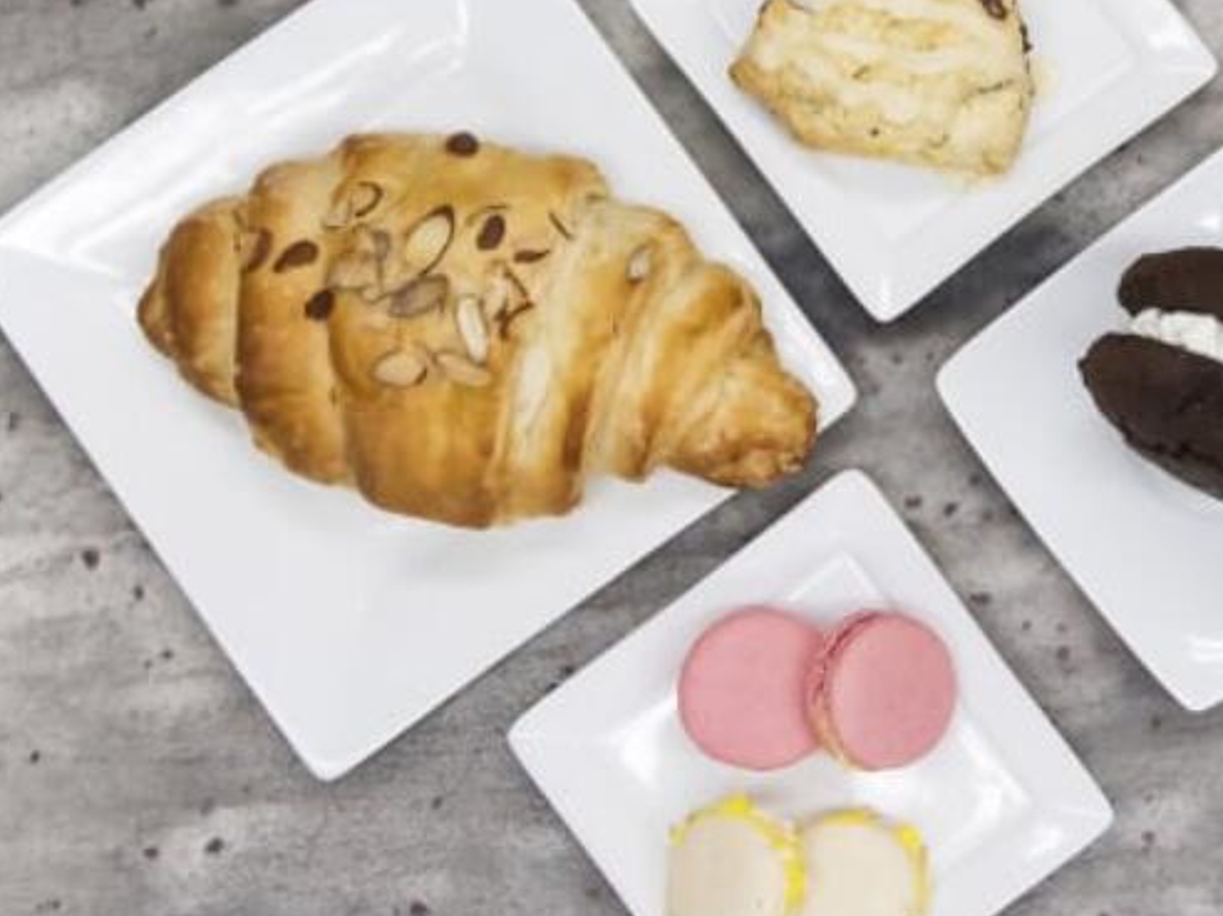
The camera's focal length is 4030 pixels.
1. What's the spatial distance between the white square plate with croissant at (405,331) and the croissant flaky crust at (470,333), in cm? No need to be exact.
2 centimetres
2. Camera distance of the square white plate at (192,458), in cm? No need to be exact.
The depth is 121 centimetres.
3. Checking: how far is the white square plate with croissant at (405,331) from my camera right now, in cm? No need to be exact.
It's 116 centimetres away.
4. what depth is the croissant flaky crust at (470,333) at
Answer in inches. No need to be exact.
Around 46 inches.
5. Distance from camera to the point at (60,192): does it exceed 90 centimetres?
Yes.
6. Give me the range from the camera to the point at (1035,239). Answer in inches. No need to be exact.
Roughly 49 inches from the viewpoint.
